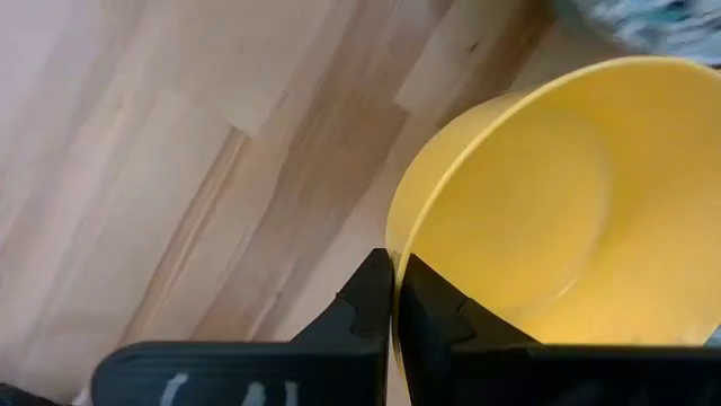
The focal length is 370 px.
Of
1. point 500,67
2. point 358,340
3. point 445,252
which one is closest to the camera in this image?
point 358,340

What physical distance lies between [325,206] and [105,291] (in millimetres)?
118

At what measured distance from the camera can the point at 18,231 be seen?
170 mm

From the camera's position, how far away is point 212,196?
175 millimetres

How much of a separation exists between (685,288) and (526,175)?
0.068m

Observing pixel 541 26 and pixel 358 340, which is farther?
pixel 541 26

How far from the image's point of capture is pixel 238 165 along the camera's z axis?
173 mm

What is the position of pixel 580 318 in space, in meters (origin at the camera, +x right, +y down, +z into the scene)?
(0.088, 0.046, 0.146)

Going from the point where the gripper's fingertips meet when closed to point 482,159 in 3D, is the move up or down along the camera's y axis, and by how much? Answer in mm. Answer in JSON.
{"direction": "up", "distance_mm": 36}

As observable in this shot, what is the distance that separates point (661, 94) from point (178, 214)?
0.195m

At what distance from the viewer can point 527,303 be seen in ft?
0.506

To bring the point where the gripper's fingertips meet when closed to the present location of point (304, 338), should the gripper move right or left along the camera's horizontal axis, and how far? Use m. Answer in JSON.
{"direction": "left", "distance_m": 0.020}

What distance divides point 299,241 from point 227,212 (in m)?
0.038

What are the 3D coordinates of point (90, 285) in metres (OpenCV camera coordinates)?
(-0.135, 0.040, 0.179)

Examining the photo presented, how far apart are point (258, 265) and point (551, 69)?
176 mm

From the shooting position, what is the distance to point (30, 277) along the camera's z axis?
0.175 metres

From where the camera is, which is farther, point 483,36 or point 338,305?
point 483,36

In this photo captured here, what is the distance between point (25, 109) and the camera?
0.158 metres

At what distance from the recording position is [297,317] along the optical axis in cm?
19.5

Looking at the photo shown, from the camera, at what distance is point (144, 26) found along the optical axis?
15.6 centimetres

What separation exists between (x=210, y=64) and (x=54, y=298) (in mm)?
138

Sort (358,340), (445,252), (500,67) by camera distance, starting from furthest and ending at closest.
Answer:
(500,67), (445,252), (358,340)

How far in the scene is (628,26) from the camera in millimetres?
136

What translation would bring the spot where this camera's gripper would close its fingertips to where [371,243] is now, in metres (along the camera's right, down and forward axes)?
(-0.006, 0.000, 0.080)

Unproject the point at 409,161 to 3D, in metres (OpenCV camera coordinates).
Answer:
(0.023, -0.022, 0.182)

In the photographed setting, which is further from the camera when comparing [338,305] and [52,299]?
[52,299]

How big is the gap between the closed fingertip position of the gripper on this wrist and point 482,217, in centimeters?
4.9
